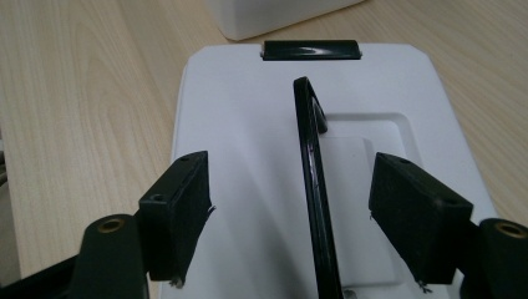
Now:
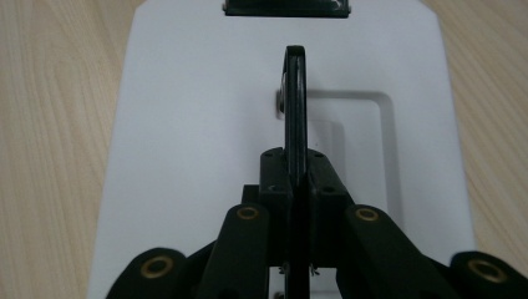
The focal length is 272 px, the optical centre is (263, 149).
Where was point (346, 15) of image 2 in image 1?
[359, 57]
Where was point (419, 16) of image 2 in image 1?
[414, 57]
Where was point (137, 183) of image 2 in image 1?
hidden
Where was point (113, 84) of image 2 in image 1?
[161, 121]
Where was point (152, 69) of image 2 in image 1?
[205, 103]
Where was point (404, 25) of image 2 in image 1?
[404, 63]
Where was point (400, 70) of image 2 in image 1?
[409, 96]
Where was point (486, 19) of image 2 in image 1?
[461, 61]
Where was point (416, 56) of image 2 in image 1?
[419, 85]
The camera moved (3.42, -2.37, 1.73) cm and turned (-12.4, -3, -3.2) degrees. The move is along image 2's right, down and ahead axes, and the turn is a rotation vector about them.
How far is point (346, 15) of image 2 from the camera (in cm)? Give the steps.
Match in image 1: (359, 57)
Lens distortion: small
Corrected for the turn = (359, 57) rotated by (12.4, 3, 3.2) degrees = (394, -11)
Shift in x = 394 - 346 = 48 px
Pixels from centre = 394 - 263 = 131 px
Depth = (focal length · move right - pixels from centre · move ahead) / shift = (272 · 3.42 - 131 · 1.73) / 48 = (930.24 - 226.63) / 48 = 703.61 / 48 = 14.7 cm
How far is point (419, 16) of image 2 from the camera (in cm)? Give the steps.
Match in image 1: (414, 57)
Lens distortion: small
Corrected for the turn = (414, 57) rotated by (12.4, 3, 3.2) degrees = (458, -9)
Shift in x = 458 - 419 = 39 px
Pixels from centre = 458 - 263 = 195 px
Depth = (focal length · move right - pixels from centre · move ahead) / shift = (272 · 3.42 - 195 · 1.73) / 39 = (930.24 - 337.35) / 39 = 592.89 / 39 = 15.2 cm
